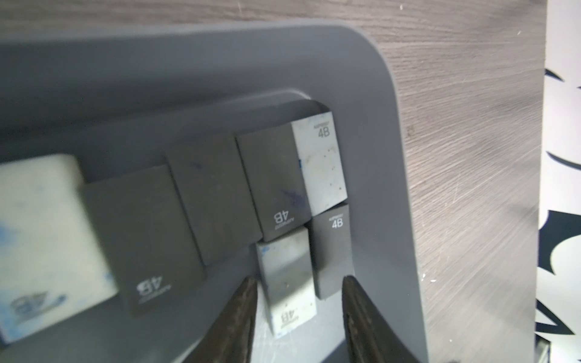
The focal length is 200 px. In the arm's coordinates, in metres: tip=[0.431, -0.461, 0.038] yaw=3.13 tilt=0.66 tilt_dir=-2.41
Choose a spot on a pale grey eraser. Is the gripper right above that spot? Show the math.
Pale grey eraser: pixel (287, 283)
Going straight down, the gripper lands at: (295, 289)
Error right in the picture ≈ -0.006 m
Error up in the picture ≈ 0.007 m
Picture right, in the arm's axes = (cos(yaw), sin(yaw)) = (cos(3.13), sin(3.13)) = (-1.000, 0.012)
Picture up, in the arm's axes = (-sin(yaw), cos(yaw)) = (-0.012, -1.000)
Move = error right × picture right + error up × picture up = -0.006 × (-1.000, 0.012) + 0.007 × (-0.012, -1.000) = (0.006, -0.007) m
New position = tip + move = (0.431, -0.461) + (0.006, -0.007) = (0.437, -0.468) m
Length of the move = √(0.006² + (-0.007)²) = 0.009 m
Lined up (within 0.02 m)? 0.009 < 0.02, so yes
